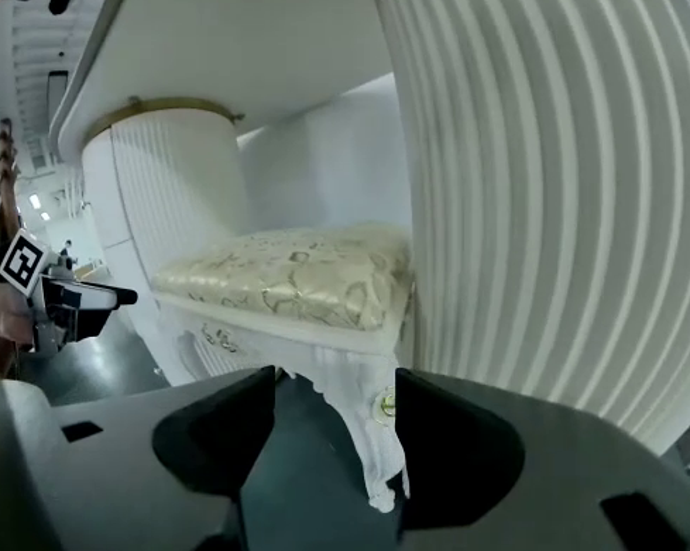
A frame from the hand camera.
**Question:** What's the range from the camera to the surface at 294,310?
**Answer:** 14.6 cm.

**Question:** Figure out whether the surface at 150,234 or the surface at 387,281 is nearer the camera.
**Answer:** The surface at 387,281.

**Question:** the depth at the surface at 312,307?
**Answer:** 14.0 cm.

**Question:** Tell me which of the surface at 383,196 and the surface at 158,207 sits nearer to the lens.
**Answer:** The surface at 158,207.

